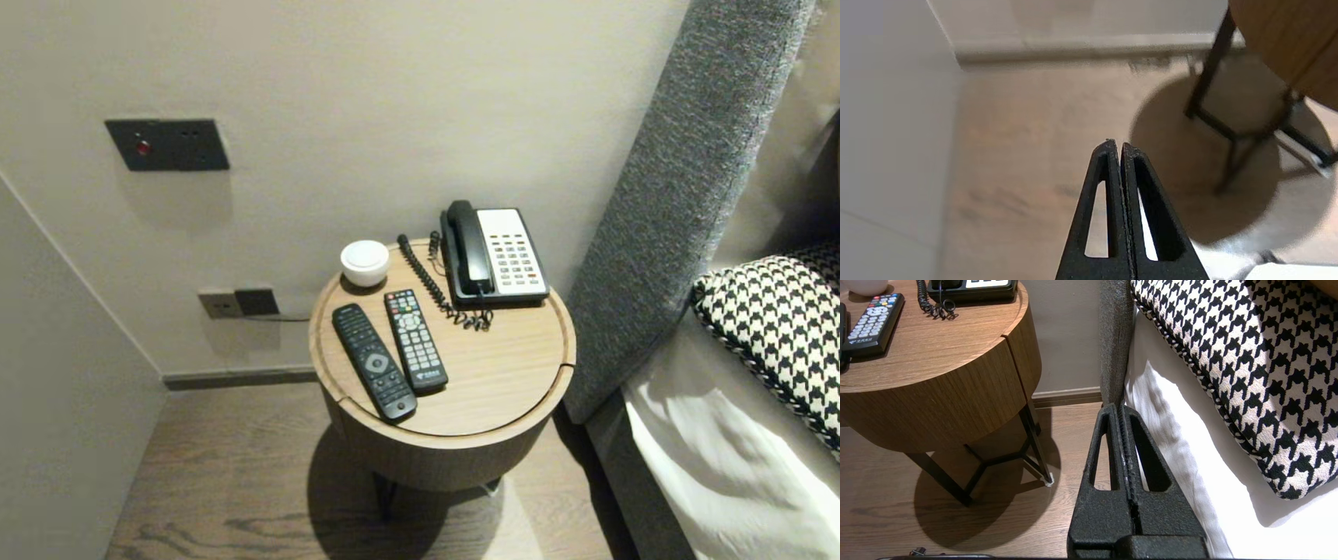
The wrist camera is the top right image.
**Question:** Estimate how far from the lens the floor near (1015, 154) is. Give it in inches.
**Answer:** 35.8 in.

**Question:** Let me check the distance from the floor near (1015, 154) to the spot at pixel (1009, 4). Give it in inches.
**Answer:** 15.4 in.

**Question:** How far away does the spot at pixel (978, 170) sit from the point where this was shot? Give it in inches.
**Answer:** 35.2 in.

